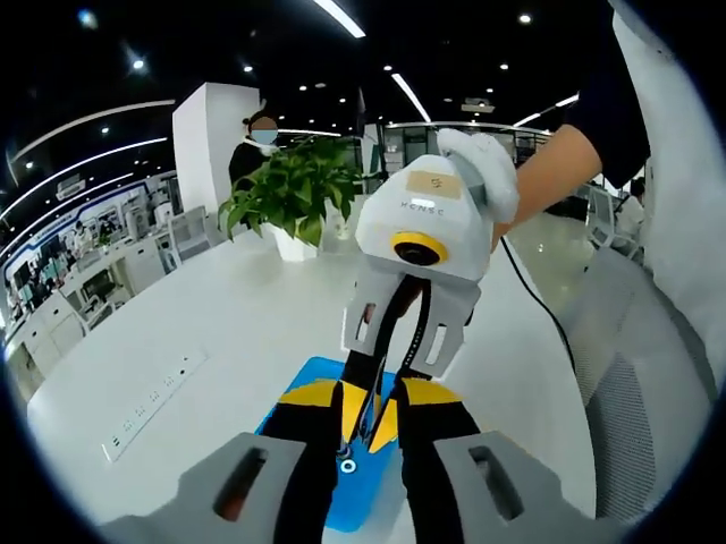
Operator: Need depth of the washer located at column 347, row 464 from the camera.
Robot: 180 mm
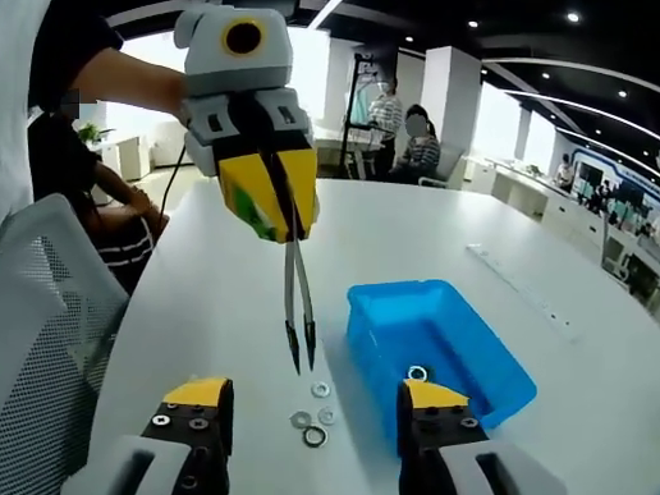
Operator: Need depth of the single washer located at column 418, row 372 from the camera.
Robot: 223 mm
